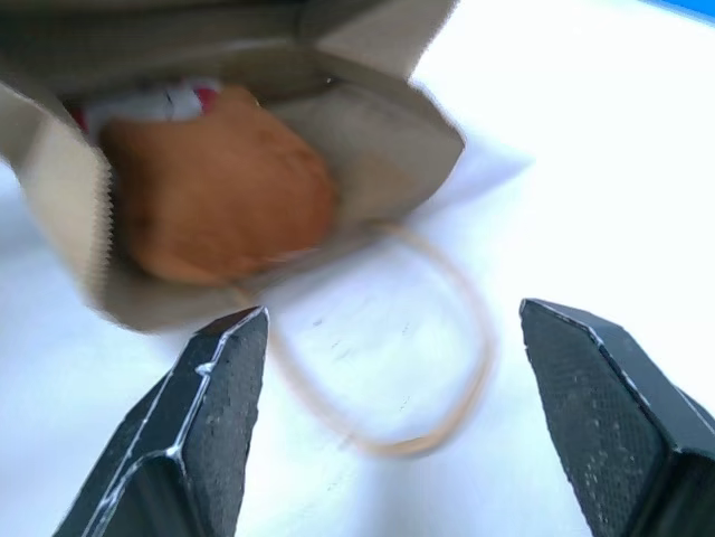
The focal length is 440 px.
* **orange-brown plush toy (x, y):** (218, 190)
